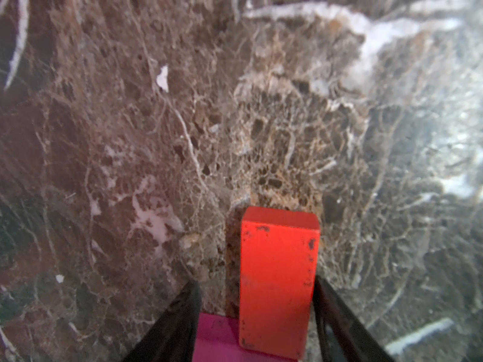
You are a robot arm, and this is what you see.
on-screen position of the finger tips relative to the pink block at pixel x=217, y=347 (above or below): above
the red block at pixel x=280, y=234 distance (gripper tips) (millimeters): 37
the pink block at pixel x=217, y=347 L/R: left
